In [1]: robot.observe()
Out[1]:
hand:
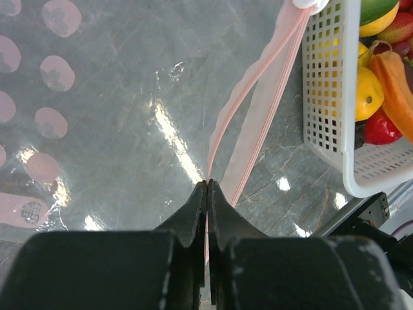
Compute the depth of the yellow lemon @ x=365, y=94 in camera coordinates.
259 millimeters

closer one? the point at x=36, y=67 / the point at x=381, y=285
The point at x=381, y=285

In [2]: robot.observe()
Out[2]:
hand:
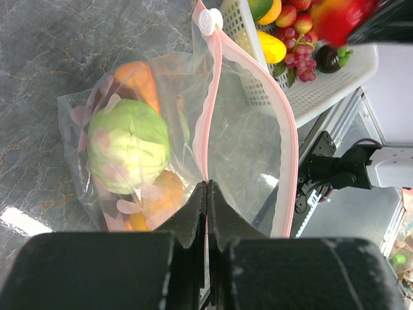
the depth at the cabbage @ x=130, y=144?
241 millimeters

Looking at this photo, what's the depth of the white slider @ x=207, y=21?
162 millimeters

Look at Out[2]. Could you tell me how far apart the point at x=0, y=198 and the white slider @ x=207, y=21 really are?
310 millimeters

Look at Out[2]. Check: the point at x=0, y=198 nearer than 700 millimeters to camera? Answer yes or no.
Yes

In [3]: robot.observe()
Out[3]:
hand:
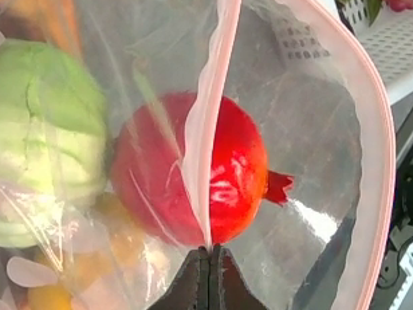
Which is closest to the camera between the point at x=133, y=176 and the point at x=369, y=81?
The point at x=369, y=81

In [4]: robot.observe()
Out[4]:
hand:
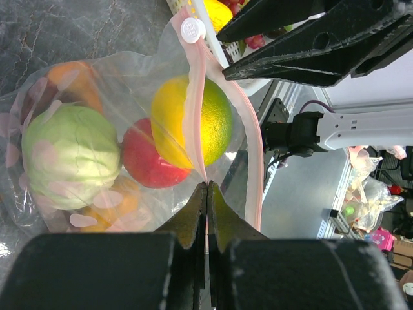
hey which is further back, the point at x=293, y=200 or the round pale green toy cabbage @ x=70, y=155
The point at x=293, y=200

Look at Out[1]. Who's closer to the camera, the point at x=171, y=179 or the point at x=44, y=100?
The point at x=44, y=100

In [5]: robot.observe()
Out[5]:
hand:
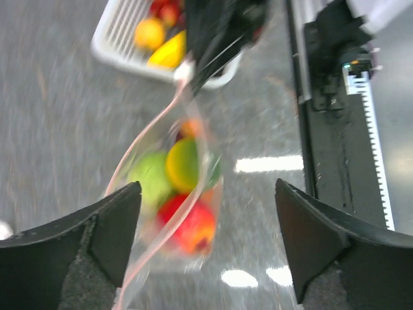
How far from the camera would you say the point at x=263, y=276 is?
445 millimeters

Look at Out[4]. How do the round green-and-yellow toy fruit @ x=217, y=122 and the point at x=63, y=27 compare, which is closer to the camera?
The round green-and-yellow toy fruit @ x=217, y=122

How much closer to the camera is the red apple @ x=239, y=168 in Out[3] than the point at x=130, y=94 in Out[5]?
301 millimeters

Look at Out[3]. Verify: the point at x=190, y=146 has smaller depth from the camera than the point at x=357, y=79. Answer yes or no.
Yes

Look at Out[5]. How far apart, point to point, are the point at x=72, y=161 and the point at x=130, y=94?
182 millimeters

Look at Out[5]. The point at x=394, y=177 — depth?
468 millimeters

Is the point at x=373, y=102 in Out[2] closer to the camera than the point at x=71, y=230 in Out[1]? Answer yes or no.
No

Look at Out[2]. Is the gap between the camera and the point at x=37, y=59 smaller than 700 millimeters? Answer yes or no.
Yes

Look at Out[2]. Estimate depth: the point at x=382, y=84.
672 millimeters

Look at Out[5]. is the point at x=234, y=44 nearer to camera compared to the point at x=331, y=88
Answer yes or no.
Yes

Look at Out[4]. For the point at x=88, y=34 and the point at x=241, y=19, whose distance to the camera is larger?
The point at x=88, y=34

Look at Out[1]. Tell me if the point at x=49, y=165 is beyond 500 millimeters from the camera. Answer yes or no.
No

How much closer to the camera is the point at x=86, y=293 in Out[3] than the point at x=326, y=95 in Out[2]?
223 millimeters

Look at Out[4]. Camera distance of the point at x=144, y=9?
390 millimeters

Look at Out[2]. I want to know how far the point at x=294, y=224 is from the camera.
576 millimeters

